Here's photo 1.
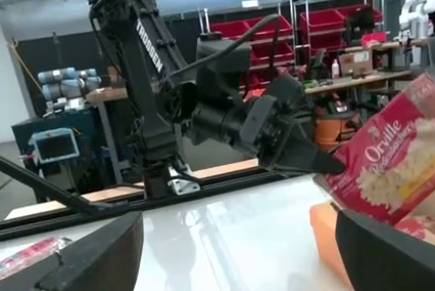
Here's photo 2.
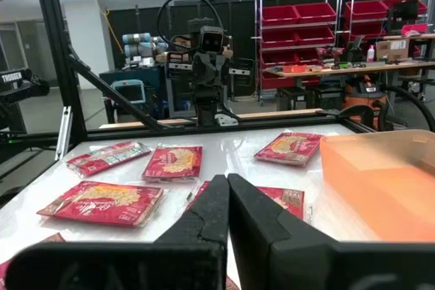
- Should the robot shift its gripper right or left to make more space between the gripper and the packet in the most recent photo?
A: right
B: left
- A: right
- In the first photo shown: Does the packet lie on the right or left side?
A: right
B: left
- A: right
